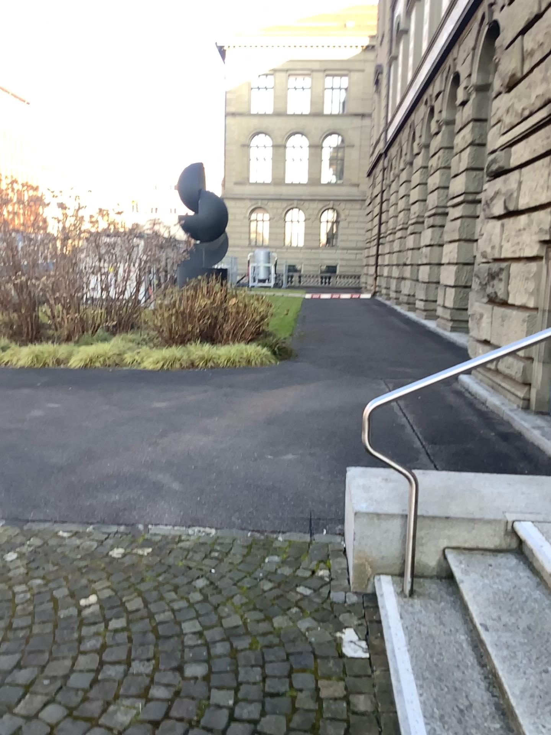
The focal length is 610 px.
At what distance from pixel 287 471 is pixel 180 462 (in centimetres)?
88

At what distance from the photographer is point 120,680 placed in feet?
7.81

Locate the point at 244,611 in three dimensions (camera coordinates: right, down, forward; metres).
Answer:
(-0.14, 1.20, 2.88)

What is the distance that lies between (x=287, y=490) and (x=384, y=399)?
2051mm

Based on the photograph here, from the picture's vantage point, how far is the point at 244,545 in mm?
3598

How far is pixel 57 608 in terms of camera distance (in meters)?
2.90

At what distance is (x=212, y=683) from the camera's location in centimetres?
238

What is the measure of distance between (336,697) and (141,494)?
2407mm

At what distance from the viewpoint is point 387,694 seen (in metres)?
2.33

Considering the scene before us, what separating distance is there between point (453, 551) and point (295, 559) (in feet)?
3.00

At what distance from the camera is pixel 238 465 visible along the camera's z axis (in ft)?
16.2

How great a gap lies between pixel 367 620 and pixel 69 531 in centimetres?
197

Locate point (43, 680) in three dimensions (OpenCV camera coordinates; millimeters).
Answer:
(-900, 1249, 2363)

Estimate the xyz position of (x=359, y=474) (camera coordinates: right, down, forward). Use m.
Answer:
(0.47, 0.64, 3.38)

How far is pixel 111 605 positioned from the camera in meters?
2.93

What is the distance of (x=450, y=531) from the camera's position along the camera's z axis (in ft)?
9.60

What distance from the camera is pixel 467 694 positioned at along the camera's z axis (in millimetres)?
2170
